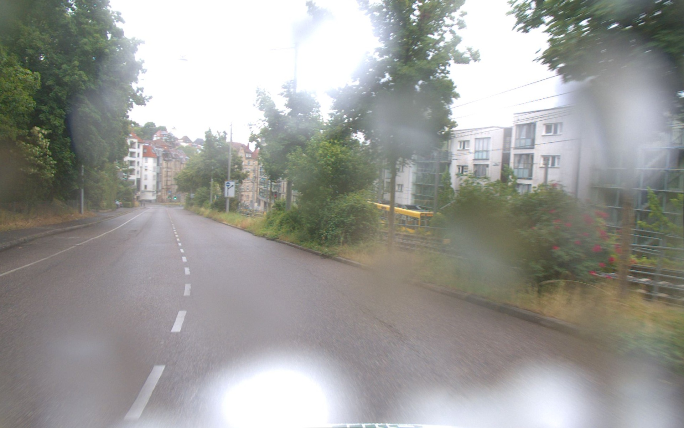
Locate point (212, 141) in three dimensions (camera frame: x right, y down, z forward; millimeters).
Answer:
(-14282, -6928, 60591)

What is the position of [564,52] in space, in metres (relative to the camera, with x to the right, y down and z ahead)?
(2.65, -1.84, 7.03)

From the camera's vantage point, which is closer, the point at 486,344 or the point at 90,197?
the point at 486,344

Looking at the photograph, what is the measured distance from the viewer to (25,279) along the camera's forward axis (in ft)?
40.0

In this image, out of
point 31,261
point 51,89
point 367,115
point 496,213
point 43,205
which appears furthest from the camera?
point 43,205

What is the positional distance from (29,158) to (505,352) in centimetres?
2882

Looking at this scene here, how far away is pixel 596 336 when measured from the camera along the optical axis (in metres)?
6.62

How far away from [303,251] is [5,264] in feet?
29.2

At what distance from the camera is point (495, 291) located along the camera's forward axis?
30.4 ft

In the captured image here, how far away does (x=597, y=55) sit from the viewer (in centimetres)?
736

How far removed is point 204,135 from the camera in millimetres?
60182

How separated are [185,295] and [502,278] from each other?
5.80 meters

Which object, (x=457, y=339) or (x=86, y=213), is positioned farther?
(x=86, y=213)

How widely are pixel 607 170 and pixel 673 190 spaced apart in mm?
6356

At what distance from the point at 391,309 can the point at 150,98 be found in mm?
31843

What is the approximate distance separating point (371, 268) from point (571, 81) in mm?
7798

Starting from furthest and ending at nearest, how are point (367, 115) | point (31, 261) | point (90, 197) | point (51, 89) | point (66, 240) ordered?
point (90, 197) > point (51, 89) > point (66, 240) > point (31, 261) > point (367, 115)

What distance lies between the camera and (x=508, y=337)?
22.5 ft

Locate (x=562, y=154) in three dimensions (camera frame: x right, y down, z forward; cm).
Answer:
(1880, -468, 5029)

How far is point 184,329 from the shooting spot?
24.2 ft

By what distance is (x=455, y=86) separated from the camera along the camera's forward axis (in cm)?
1404

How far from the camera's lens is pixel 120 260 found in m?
16.1

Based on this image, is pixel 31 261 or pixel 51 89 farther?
pixel 51 89
